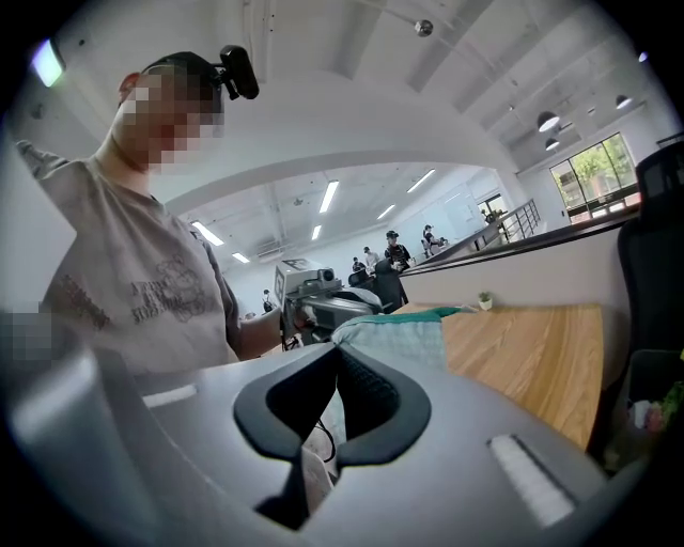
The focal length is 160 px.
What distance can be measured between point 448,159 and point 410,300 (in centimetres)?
234.5

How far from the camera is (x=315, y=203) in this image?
487.3 centimetres

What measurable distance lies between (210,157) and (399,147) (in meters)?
1.812

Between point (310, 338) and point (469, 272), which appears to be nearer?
point (310, 338)

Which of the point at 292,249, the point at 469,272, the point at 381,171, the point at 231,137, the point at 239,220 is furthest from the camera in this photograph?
the point at 292,249

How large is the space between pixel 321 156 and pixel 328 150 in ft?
0.318

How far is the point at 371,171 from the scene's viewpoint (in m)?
4.208

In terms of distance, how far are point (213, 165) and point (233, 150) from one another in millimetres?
198

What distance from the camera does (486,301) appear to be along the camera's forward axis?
0.640m

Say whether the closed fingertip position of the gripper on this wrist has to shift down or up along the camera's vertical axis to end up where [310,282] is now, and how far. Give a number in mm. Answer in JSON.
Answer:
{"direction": "up", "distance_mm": 28}

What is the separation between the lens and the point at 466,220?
4171 millimetres

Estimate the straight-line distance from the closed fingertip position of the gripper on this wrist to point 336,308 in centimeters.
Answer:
7.8

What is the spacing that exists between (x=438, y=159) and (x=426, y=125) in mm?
574

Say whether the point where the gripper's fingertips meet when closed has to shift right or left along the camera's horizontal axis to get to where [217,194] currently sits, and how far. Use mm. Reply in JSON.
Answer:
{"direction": "left", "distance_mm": 1001}

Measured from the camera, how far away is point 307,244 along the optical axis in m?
6.190

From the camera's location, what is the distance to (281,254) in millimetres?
5974

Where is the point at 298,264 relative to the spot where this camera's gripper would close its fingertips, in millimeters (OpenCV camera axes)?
(-66, -57, 168)

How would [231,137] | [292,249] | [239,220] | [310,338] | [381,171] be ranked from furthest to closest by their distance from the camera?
[292,249], [381,171], [239,220], [231,137], [310,338]

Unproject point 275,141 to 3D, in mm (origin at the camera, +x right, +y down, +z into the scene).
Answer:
(-538, -1028, 1080)

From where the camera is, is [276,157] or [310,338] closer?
[310,338]

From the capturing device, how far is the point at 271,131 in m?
1.076

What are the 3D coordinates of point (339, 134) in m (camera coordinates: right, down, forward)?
(-0.014, -1.251, 1.275)

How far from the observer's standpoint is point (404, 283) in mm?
1312

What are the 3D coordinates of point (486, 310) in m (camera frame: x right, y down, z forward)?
(0.741, 0.222, 0.643)

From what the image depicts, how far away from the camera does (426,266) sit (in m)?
1.103

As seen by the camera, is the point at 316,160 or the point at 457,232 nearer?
the point at 316,160

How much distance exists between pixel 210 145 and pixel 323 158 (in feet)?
3.150
